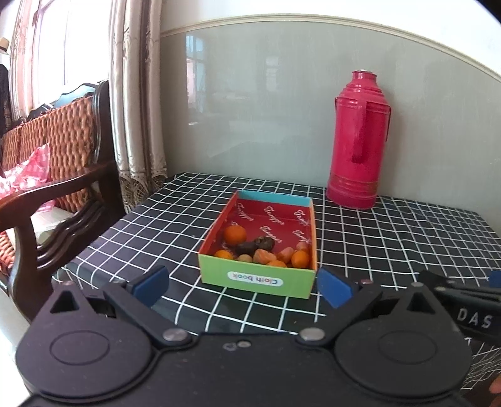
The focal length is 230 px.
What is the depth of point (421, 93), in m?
0.490
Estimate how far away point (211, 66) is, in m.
0.651
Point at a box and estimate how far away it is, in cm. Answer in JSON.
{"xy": [256, 280], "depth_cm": 31.4}
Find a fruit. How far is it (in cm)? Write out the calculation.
Location: (260, 250)
Opposite edges: (254, 254), (273, 261)
Span in pixels = √((273 − 254)² + (261 − 254)²) = 20 px
Actual span ≈ 3.1 cm
Depth = focal length × actual span / span in pixels = 230 × 3.1 / 20 = 35.6 cm
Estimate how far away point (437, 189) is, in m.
0.590
